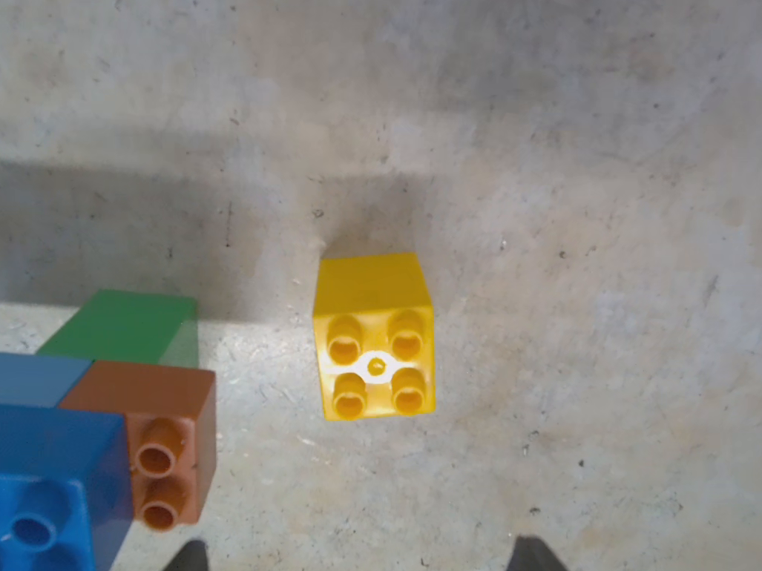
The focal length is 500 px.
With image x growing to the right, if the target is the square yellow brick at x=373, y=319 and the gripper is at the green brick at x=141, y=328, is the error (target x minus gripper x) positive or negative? positive
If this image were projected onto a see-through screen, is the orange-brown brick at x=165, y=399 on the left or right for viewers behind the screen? right
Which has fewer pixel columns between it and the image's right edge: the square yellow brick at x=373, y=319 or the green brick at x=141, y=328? the square yellow brick
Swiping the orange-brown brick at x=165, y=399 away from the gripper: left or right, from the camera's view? left
